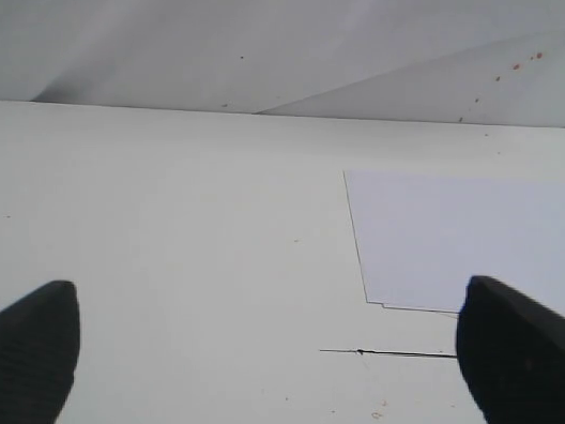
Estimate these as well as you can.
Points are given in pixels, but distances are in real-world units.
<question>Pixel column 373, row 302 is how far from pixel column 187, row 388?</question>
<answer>Close to 15.7 centimeters.</answer>
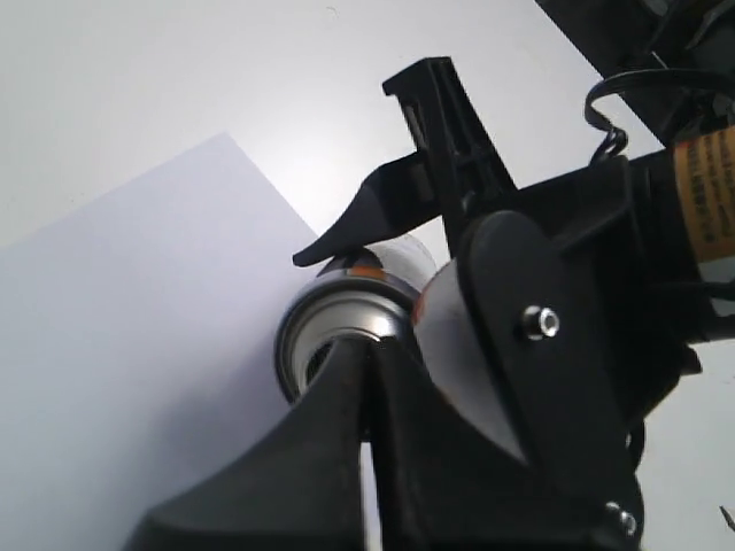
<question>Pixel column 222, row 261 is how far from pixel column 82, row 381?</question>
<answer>Close to 9.2 centimeters.</answer>
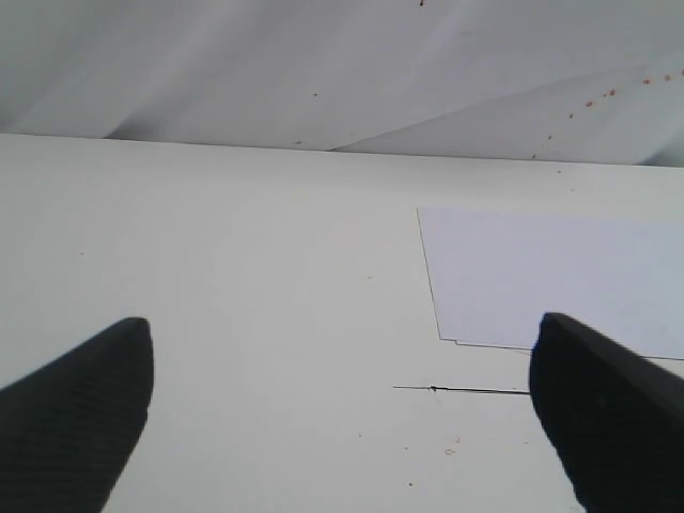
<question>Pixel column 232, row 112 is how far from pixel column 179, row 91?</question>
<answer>Close to 6.8 centimeters.</answer>
